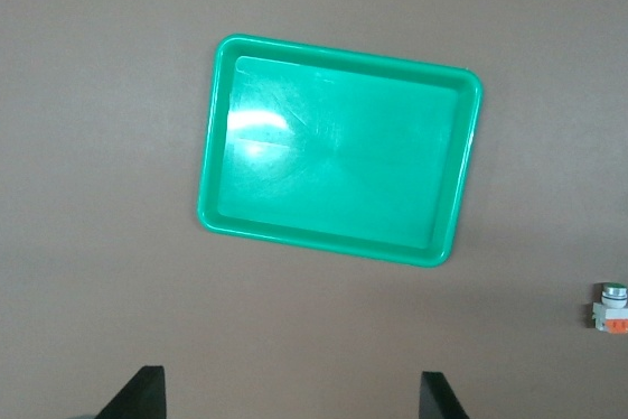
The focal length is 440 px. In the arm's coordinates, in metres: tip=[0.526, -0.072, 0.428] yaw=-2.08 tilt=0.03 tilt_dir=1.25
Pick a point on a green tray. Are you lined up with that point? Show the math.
Green tray: pixel (337, 149)
Where the gripper would land: (323, 249)
Offset right in the picture ≈ 0.020 m
Offset up in the picture ≈ 0.131 m
Picture right, in the arm's axes = (cos(yaw), sin(yaw)) = (cos(-2.08), sin(-2.08)) = (-0.487, -0.873)
Picture up, in the arm's axes = (-sin(yaw), cos(yaw)) = (0.873, -0.487)
Move = offset right * picture right + offset up * picture up = 0.020 * (-0.487, -0.873) + 0.131 * (0.873, -0.487) = (0.105, -0.081) m
New position = tip + move = (0.526, -0.072) + (0.105, -0.081) = (0.631, -0.153) m
Length of the move = sqrt(0.105^2 + (-0.081)^2) = 0.133 m
Lined up (within 0.02 m)? 0.133 >= 0.02, so no
